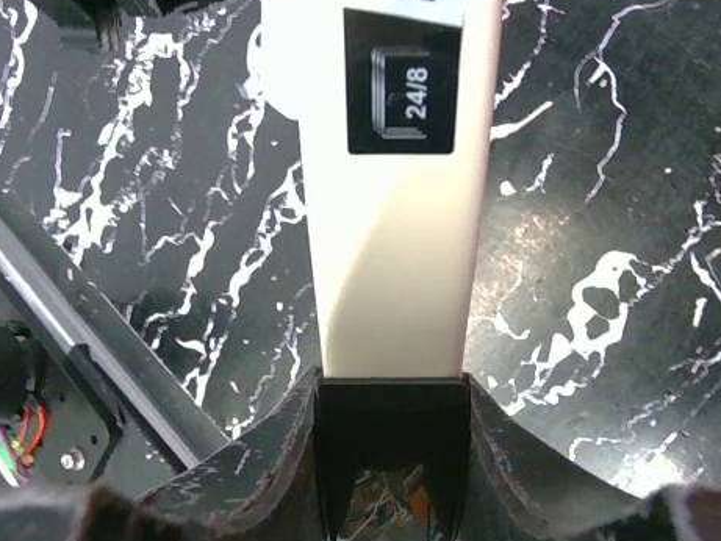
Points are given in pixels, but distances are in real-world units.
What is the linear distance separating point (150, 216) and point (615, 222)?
0.877ft

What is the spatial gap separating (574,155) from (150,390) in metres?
0.276

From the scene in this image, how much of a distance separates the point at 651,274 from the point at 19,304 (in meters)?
0.403

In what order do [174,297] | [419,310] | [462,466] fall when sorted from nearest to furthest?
1. [462,466]
2. [419,310]
3. [174,297]

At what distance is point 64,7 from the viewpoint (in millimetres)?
161

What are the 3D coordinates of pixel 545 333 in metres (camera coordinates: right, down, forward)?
(0.077, 0.026, 0.250)

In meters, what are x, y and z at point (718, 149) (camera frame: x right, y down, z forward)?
(0.132, -0.045, 0.220)

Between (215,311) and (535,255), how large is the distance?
184mm

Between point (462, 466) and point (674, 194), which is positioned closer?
point (462, 466)

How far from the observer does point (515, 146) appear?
26.1 centimetres

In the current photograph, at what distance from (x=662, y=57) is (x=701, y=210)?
0.061 metres

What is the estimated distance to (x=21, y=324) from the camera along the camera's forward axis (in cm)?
42.5

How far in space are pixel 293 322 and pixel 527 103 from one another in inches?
6.13

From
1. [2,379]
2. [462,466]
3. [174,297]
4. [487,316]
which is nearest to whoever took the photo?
[462,466]

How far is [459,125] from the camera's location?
0.098m

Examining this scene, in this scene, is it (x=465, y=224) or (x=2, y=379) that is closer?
(x=465, y=224)

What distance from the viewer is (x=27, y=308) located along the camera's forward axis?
43.3cm

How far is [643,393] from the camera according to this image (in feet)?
0.749

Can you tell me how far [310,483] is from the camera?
80 mm

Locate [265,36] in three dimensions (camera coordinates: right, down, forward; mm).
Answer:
(-50, -124, 336)

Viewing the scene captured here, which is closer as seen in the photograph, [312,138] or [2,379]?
[312,138]

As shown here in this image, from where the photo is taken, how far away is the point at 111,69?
403 millimetres

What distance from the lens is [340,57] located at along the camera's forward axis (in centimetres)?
9.2
